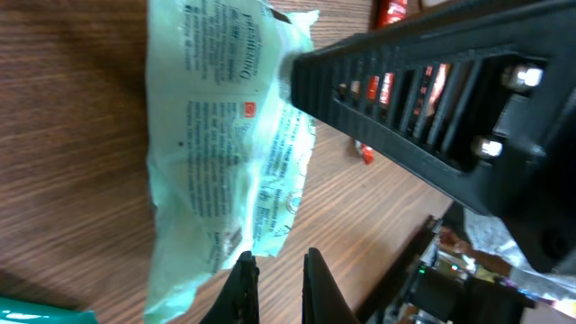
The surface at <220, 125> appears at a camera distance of 9.3 centimetres.
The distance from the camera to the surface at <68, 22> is 8.4 centimetres.
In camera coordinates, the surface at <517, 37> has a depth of 7.0 centimetres.
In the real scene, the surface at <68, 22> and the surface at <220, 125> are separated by 5.2 centimetres, point to point.
